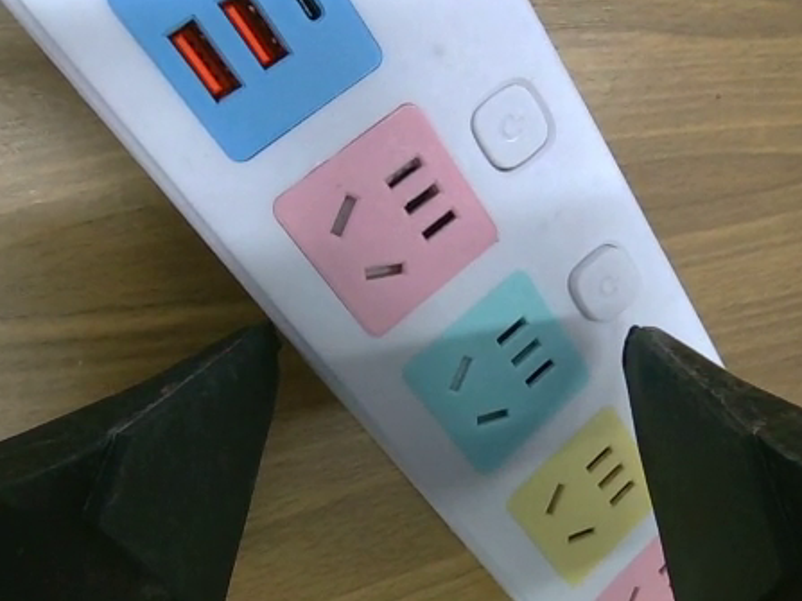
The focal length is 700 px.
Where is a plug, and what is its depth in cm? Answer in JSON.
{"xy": [584, 503], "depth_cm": 16.6}
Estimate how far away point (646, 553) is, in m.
0.177
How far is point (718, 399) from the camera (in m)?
0.100
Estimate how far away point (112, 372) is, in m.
0.147
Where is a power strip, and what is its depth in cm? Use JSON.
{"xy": [287, 9], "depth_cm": 12.0}
